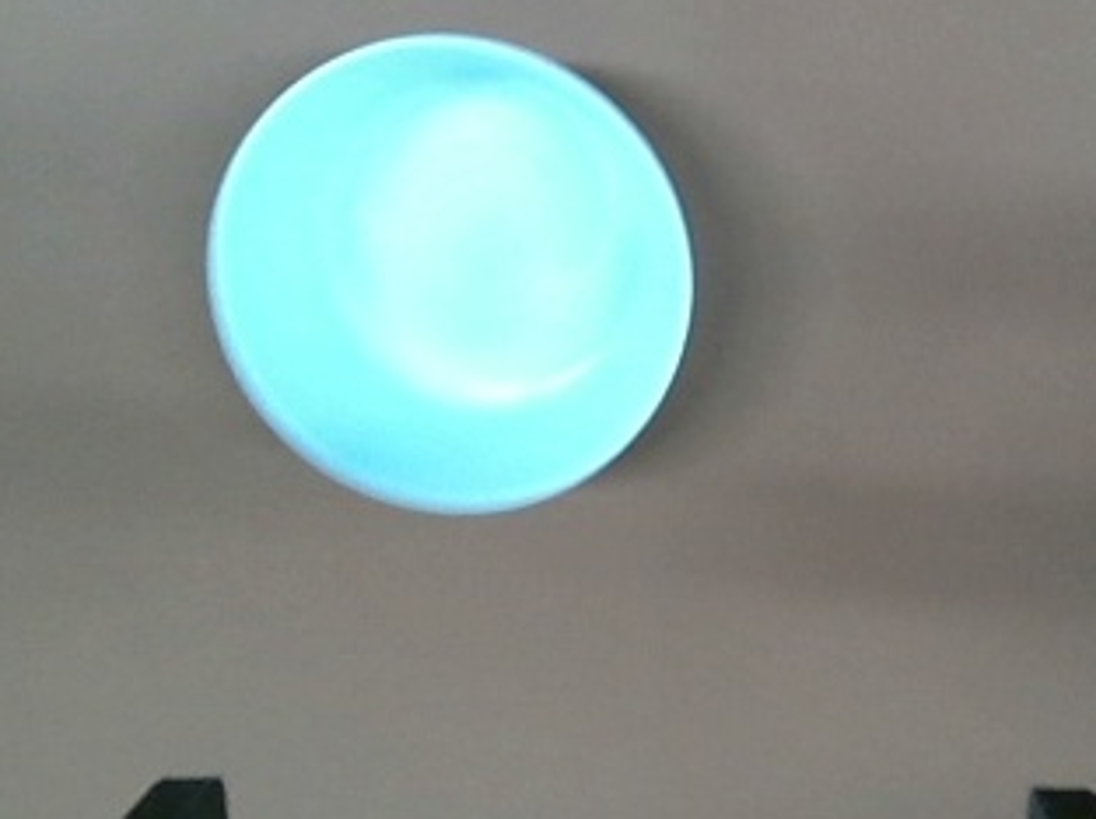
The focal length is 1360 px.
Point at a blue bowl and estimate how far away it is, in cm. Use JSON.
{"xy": [446, 232], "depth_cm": 36.5}
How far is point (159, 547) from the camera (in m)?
0.395
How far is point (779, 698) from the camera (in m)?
0.399
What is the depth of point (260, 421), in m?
0.384
